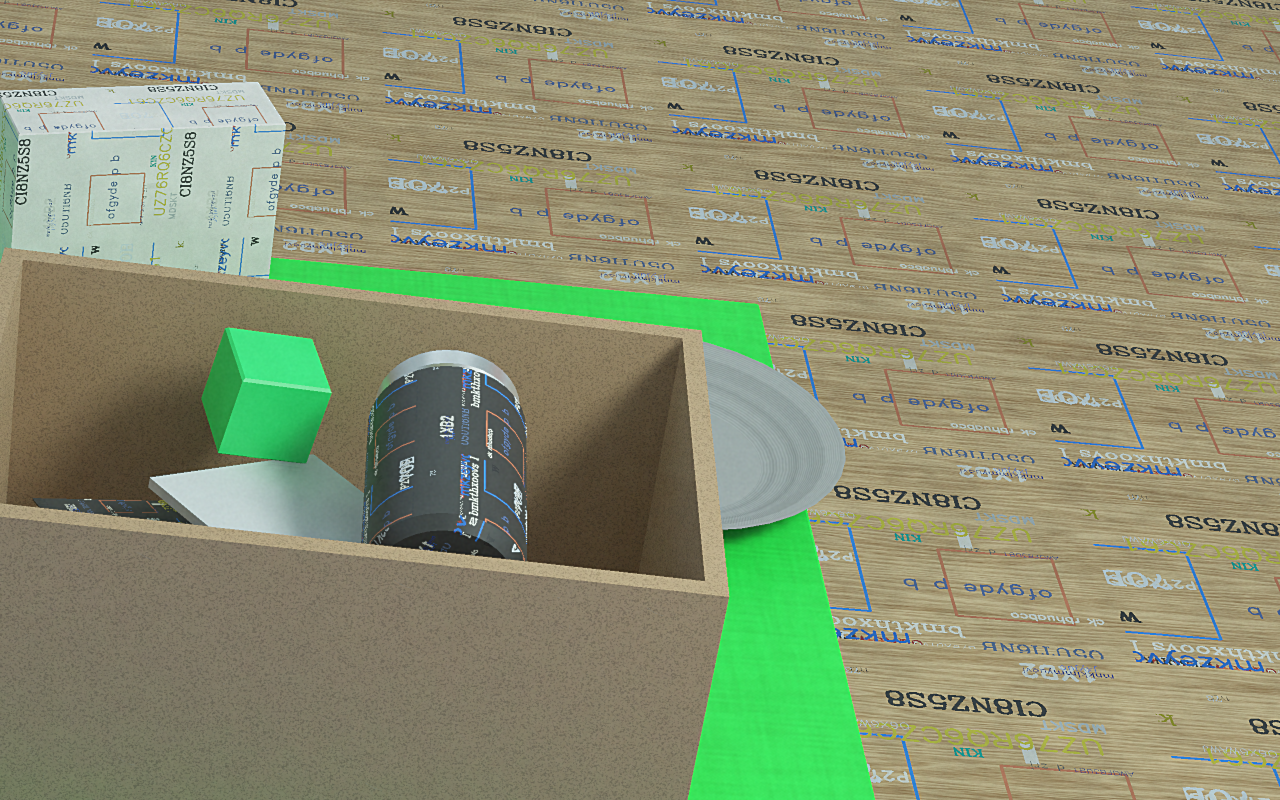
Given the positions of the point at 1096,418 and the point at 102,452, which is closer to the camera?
the point at 102,452

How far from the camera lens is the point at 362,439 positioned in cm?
180.2

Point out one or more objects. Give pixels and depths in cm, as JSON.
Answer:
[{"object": "jar", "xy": [447, 459], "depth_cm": 160.4}]

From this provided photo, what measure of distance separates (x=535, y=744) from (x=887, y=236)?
93.15 inches

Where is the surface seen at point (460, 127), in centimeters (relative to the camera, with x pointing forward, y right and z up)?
(398.9, -22.0, 33.5)

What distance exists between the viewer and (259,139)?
197.8cm

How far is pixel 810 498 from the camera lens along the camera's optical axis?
2.032 metres

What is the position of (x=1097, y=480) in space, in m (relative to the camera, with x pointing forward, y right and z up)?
(3.493, 0.492, -0.087)

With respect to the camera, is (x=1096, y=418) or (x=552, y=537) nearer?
(x=552, y=537)

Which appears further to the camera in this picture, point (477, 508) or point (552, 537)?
point (552, 537)

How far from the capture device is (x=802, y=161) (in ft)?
13.311

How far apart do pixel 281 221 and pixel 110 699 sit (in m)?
2.161

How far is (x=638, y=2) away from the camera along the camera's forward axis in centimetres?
440.3

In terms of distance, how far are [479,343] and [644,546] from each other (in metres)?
0.160

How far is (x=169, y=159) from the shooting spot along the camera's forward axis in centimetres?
196.1

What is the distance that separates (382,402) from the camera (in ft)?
5.463

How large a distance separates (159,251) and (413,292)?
0.897 feet

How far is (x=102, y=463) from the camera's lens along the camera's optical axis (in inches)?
71.01
